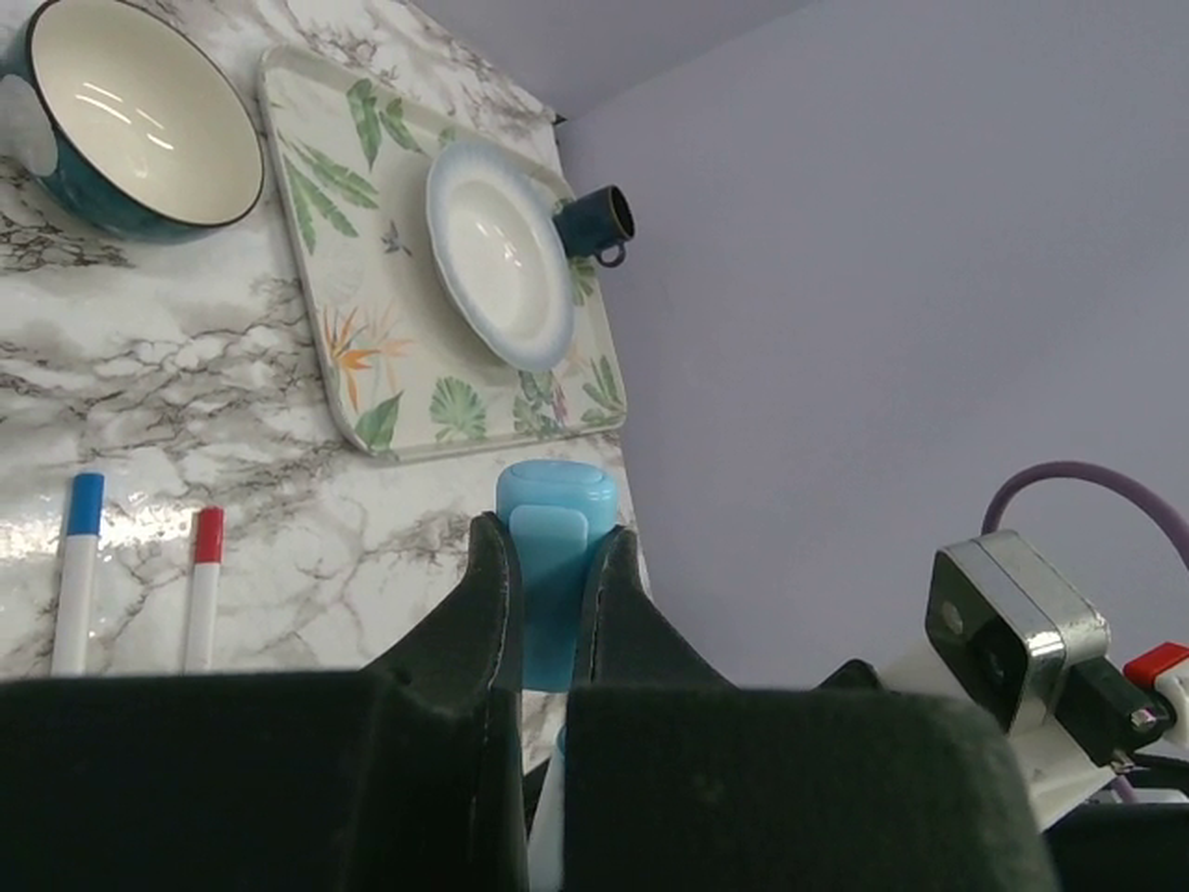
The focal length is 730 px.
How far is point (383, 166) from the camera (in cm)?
58.6
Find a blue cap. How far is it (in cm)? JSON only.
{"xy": [88, 484], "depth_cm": 34.2}
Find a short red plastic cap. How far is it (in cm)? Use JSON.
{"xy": [209, 552], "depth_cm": 38.6}
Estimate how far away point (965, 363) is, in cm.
74.5
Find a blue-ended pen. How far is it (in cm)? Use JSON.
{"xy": [71, 630], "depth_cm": 32.0}
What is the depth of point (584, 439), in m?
0.792
